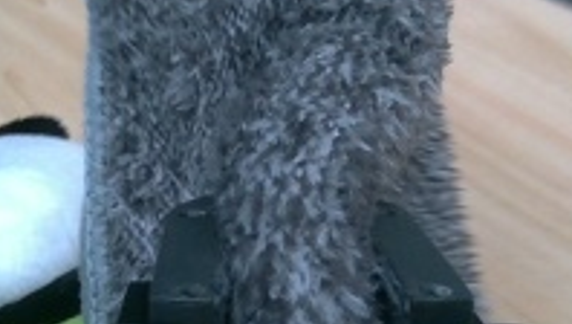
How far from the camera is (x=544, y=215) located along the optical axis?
293mm

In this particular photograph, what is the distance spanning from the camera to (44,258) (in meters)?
0.184

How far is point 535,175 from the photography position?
307 millimetres

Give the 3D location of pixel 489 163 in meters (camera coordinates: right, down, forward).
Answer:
(0.097, 0.001, 0.313)

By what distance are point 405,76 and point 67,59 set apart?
0.984 ft

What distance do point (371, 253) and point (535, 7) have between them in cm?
33.2

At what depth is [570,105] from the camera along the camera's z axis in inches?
13.08

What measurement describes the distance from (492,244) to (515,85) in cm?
10.0

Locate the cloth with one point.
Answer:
(273, 82)

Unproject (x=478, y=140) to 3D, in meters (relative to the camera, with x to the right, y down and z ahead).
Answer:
(0.094, -0.010, 0.321)

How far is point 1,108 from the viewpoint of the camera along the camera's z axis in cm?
35.4

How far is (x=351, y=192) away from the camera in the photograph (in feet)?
0.311

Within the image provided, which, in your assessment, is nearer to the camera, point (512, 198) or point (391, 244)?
point (391, 244)

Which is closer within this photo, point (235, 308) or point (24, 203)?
point (235, 308)

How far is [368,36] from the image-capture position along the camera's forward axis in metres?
0.126

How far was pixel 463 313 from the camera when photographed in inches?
3.08

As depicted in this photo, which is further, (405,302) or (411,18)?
(411,18)

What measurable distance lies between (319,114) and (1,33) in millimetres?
352
